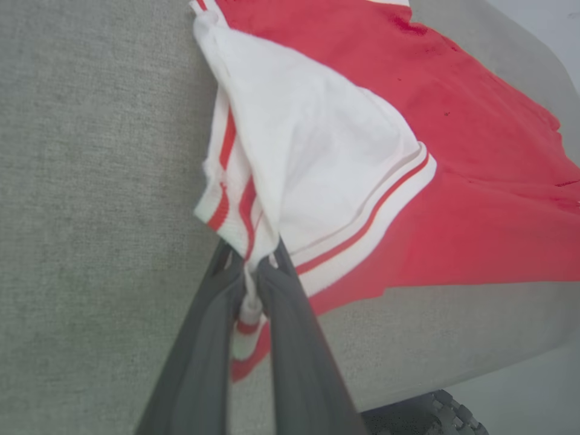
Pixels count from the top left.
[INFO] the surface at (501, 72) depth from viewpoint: 35 centimetres
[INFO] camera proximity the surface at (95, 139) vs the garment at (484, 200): the surface at (95, 139)
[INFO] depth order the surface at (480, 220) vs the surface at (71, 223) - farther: the surface at (480, 220)
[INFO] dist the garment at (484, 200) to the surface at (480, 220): 2 centimetres
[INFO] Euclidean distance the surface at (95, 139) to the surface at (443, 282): 26 centimetres
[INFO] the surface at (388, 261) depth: 22 centimetres
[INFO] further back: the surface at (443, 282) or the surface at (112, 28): the surface at (443, 282)
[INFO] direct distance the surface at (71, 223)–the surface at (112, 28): 11 centimetres
